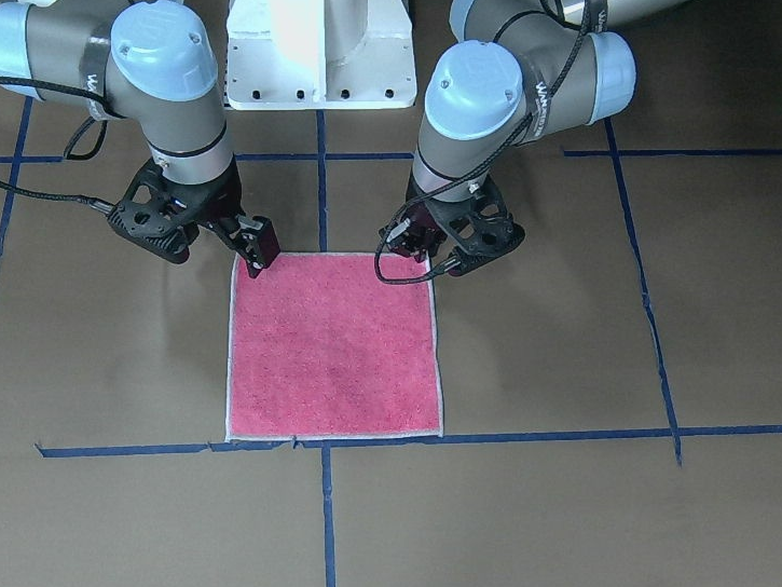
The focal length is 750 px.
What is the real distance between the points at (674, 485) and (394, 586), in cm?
33.3
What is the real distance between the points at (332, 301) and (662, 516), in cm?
44.5
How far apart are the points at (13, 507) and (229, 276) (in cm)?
35.0
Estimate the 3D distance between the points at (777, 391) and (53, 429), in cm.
83.1
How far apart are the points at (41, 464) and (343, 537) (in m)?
0.338
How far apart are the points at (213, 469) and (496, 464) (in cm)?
31.2
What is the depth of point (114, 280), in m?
0.910
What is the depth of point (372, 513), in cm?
80.4
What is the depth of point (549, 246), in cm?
96.0
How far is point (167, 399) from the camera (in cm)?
84.5
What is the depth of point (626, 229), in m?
0.970
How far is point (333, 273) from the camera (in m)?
0.917
